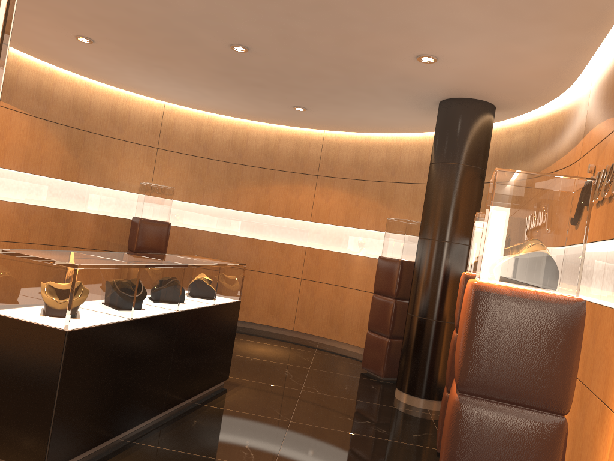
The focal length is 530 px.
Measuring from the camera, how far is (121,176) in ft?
26.2

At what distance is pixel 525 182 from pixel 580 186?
215 mm

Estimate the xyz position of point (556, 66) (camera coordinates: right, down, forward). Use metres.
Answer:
(2.08, -1.37, 4.43)

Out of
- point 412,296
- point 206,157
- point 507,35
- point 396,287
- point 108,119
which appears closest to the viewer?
point 507,35

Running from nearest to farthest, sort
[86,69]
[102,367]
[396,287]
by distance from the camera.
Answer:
[102,367], [396,287], [86,69]

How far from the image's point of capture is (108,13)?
484 centimetres

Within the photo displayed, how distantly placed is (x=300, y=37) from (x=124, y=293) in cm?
269

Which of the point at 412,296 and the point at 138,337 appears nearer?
the point at 138,337

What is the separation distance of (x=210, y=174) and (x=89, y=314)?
5598 millimetres

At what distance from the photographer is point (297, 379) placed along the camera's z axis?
5.95 metres

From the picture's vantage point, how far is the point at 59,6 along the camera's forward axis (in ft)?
15.9

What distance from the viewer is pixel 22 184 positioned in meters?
6.96

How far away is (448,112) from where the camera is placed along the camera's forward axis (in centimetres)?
575

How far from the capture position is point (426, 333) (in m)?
5.62

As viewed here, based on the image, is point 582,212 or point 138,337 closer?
point 582,212

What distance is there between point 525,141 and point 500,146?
462 millimetres

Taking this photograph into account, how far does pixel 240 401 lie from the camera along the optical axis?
16.0 feet

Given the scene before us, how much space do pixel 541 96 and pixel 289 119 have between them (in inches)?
150

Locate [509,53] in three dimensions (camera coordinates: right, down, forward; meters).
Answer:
(1.65, -1.44, 4.32)

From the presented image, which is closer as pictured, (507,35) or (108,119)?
(507,35)

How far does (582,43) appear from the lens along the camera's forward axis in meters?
3.93

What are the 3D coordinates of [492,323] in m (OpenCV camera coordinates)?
(0.79, 0.39, 2.25)

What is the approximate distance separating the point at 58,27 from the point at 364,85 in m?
3.24
